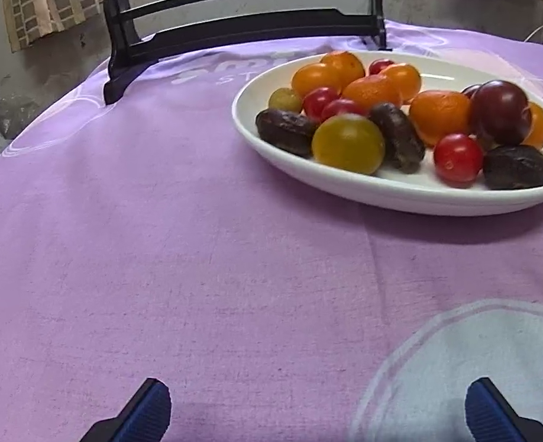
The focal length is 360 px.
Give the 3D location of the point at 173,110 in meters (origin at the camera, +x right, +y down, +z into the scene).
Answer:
(-0.095, -0.108, 0.333)

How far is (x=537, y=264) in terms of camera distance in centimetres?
15.2

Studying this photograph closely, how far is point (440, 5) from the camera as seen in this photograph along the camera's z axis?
87.0 centimetres

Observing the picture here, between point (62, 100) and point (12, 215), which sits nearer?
point (12, 215)

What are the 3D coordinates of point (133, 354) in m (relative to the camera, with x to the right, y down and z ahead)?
(-0.063, 0.056, 0.147)

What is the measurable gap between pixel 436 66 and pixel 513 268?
0.246 meters

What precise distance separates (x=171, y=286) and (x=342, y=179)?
0.097m

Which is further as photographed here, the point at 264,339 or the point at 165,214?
the point at 165,214

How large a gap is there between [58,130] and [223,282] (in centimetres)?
32.7

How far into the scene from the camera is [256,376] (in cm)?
13.3

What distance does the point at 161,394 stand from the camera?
10.6 centimetres

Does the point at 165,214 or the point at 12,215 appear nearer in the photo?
the point at 165,214

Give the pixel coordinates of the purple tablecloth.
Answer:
(204, 247)

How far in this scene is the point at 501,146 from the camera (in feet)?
0.581

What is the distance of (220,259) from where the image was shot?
0.182m

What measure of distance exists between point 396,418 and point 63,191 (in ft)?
0.911

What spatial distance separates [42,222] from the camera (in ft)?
0.767

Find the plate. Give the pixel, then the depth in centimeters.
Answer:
[441, 194], 14.5 centimeters

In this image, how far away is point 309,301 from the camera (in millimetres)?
156
